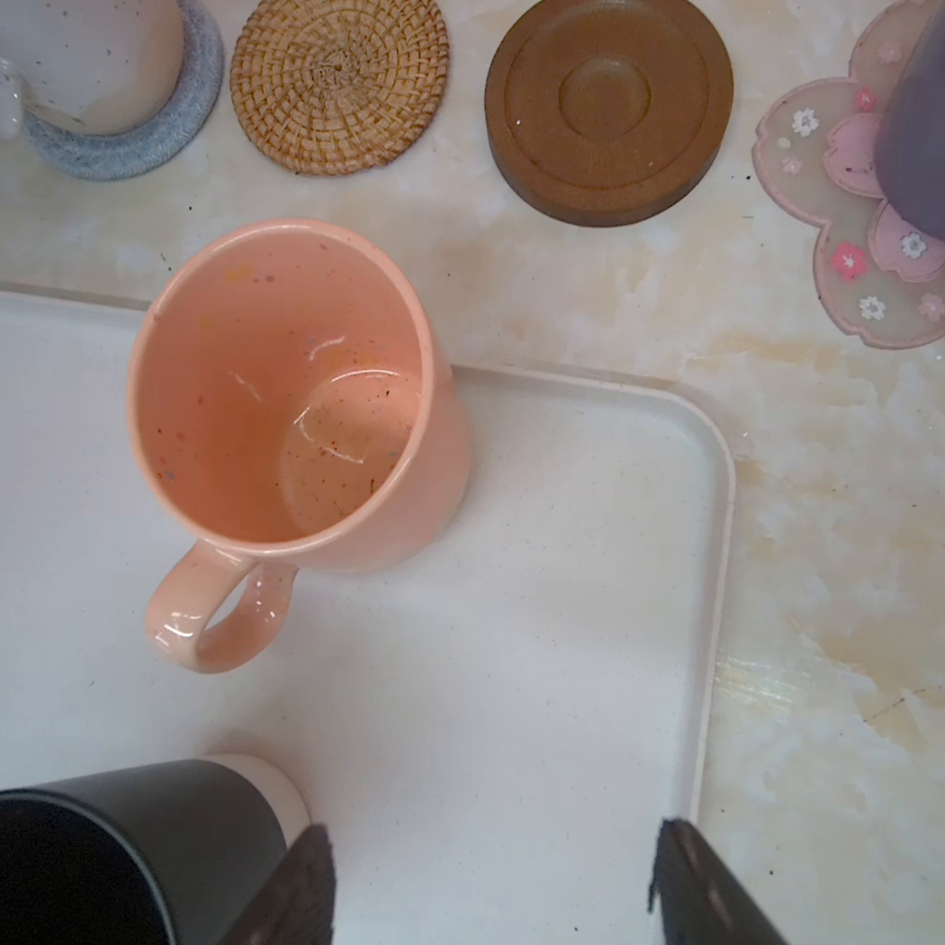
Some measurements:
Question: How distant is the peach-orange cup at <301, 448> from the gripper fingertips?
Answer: The peach-orange cup at <301, 448> is 19.3 centimetres away.

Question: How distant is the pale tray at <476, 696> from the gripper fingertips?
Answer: The pale tray at <476, 696> is 14.5 centimetres away.

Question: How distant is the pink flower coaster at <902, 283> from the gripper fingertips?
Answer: The pink flower coaster at <902, 283> is 27.3 centimetres away.

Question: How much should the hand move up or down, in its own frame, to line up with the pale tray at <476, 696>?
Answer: For the arm to point straight at the pale tray at <476, 696>, its up/down shift in the gripper frame is 7.7 centimetres down.

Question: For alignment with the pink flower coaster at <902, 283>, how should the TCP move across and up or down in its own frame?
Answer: The in-plane displacement from the gripper axis to the pink flower coaster at <902, 283> amounts to 17.0 centimetres right and 5.8 centimetres up.

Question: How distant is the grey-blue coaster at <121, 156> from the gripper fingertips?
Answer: The grey-blue coaster at <121, 156> is 35.2 centimetres away.

